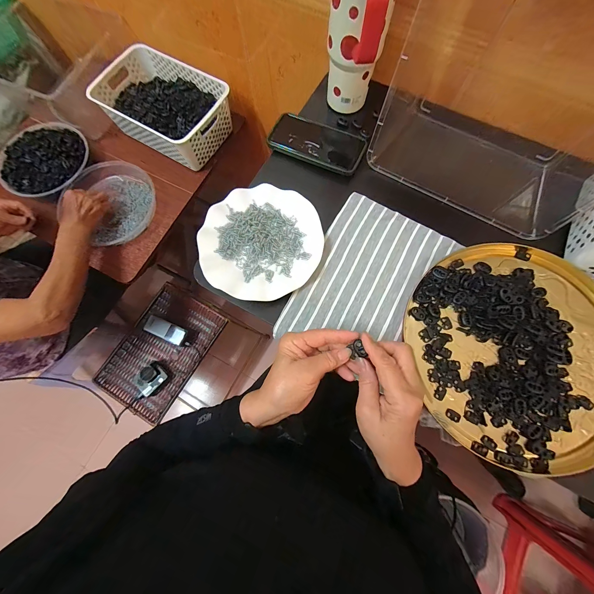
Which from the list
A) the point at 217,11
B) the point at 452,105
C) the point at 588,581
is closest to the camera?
the point at 452,105

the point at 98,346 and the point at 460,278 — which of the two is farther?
the point at 98,346

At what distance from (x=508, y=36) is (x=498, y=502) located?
134.3 centimetres

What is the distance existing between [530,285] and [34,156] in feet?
3.624

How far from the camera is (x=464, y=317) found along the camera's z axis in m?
0.361

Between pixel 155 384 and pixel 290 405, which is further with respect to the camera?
pixel 155 384

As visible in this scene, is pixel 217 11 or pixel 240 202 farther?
pixel 217 11

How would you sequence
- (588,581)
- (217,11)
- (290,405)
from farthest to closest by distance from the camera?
1. (588,581)
2. (217,11)
3. (290,405)

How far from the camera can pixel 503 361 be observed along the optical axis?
347 mm

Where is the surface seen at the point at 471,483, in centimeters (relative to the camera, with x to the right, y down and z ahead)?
(68.8, 73.8, 100.7)

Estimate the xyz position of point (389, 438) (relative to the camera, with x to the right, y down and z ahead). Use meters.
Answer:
(0.092, 0.140, 0.253)

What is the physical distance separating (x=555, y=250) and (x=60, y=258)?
915 mm

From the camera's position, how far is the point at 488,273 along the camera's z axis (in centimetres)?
37.7

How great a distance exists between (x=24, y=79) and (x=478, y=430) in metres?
1.556

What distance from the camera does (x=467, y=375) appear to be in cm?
34.4

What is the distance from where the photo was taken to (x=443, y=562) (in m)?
0.281

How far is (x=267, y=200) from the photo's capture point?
40.6cm

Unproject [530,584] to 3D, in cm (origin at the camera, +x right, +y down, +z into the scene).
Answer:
(84.4, 103.7, 91.9)

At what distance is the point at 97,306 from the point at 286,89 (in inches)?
31.34

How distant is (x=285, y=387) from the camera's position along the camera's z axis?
27.1 centimetres

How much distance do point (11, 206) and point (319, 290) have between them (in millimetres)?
781

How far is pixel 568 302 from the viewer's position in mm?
363

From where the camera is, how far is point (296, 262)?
15.25 inches
